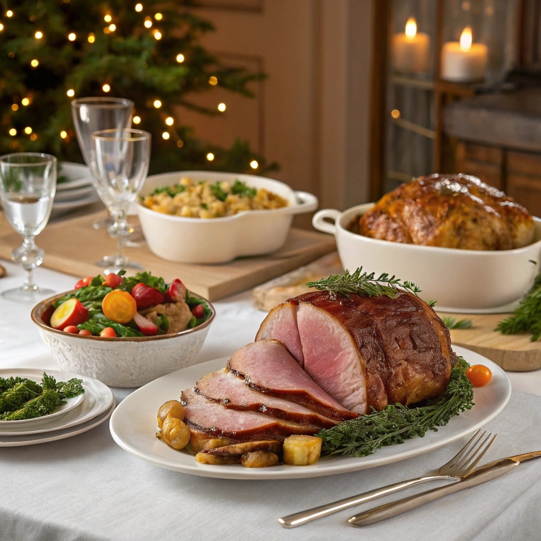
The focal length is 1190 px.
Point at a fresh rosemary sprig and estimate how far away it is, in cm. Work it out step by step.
Location: (400, 420)
Opposite edges: (322, 452), (473, 389)
Size in pixels = sqrt((473 - 322)^2 + (452 - 389)^2) = 164 px
Real size ≈ 15.8 cm
Depth = focal length * real size / size in pixels = 1190 * 15.8 / 164 = 114.6 cm
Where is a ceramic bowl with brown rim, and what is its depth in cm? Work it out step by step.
Location: (120, 352)
Opposite edges: (47, 345), (196, 356)
Size in pixels = sqrt((196 - 47)^2 + (356 - 345)^2) = 149 px
Real size ≈ 16.5 cm
Depth = focal length * real size / size in pixels = 1190 * 16.5 / 149 = 131.8 cm
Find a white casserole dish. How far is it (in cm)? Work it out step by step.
Location: (220, 229)
Opposite edges: (143, 229), (316, 208)
Size in pixels = sqrt((316 - 143)^2 + (229 - 208)^2) = 174 px
Real size ≈ 26.2 cm
Depth = focal length * real size / size in pixels = 1190 * 26.2 / 174 = 179.2 cm
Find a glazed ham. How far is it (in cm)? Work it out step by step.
Location: (366, 346)
Opposite edges: (262, 323), (452, 365)
Size in pixels = sqrt((452 - 262)^2 + (365 - 323)^2) = 195 px
Real size ≈ 19.7 cm
Depth = focal length * real size / size in pixels = 1190 * 19.7 / 195 = 120.2 cm
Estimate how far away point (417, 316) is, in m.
1.228
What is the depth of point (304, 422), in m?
1.146
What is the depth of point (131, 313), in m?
1.325
